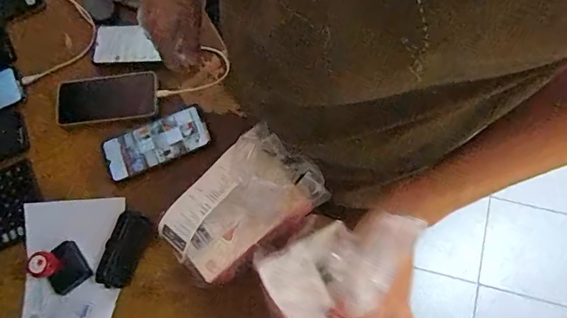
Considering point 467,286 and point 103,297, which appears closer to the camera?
point 103,297

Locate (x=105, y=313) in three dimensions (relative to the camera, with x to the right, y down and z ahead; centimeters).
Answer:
(-25.1, 22.0, 58.9)

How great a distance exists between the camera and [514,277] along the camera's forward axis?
140.0 centimetres

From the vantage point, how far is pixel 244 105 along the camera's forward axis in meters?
0.687

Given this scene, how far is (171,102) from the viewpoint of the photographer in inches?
27.75

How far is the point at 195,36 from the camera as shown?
22.15 inches

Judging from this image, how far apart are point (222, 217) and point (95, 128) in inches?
12.09

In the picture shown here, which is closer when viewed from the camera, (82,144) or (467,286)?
(82,144)

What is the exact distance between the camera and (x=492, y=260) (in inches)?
56.14

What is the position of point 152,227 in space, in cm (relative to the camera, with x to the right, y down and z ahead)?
(-20.3, 10.7, 64.8)

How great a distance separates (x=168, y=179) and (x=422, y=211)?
407 millimetres

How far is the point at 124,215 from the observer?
2.118 ft

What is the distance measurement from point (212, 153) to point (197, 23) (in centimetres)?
21.0

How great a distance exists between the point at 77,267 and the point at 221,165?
27.1 cm

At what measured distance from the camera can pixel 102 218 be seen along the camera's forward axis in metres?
0.646

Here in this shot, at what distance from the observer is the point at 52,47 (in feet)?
2.513

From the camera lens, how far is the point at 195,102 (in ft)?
2.303

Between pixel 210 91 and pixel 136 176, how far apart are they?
0.183m

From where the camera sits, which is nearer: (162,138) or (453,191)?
(453,191)

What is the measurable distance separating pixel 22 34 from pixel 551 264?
1.617m

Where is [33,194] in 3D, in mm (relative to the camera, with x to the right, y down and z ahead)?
(-395, 57, 668)

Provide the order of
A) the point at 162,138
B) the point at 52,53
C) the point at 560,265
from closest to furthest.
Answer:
the point at 162,138 < the point at 52,53 < the point at 560,265

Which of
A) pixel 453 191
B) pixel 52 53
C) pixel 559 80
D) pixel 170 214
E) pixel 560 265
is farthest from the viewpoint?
pixel 560 265
